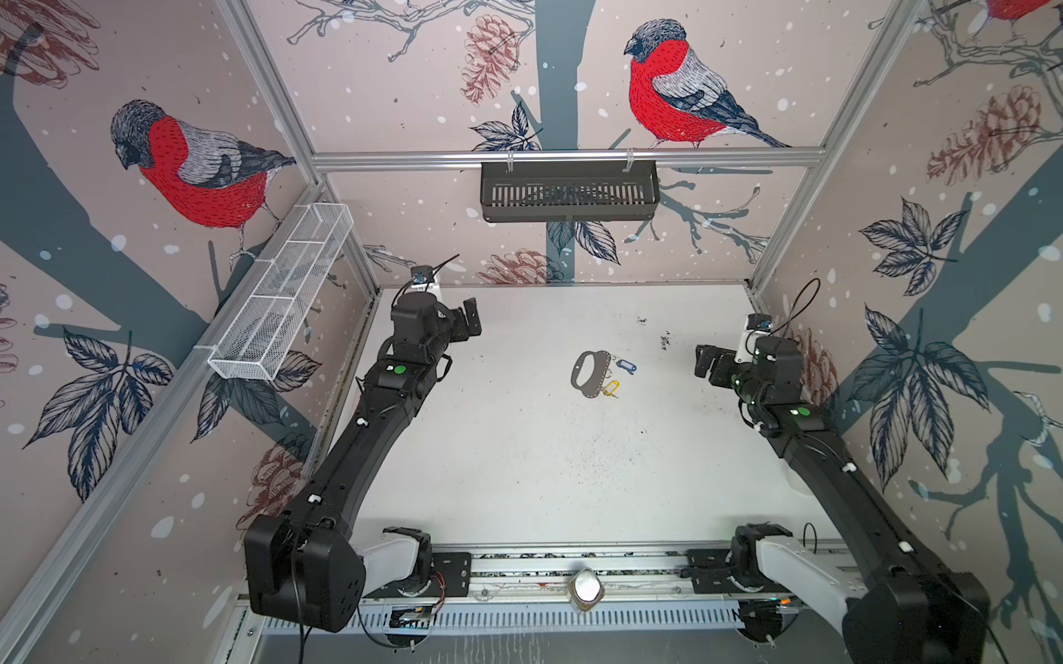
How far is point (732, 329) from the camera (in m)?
1.141
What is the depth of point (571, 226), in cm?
115.1
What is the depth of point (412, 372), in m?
0.565
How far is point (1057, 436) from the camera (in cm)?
51.8
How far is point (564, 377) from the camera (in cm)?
103.5
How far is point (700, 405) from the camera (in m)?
0.977
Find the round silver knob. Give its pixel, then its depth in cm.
(586, 589), 64.1 cm
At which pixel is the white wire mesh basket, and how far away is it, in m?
(254, 345), 0.719 m
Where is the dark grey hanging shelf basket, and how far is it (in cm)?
(509, 193), 97.3 cm
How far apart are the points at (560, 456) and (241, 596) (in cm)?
64.6
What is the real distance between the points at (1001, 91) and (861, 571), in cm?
69.0
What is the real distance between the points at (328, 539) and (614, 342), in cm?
84.5
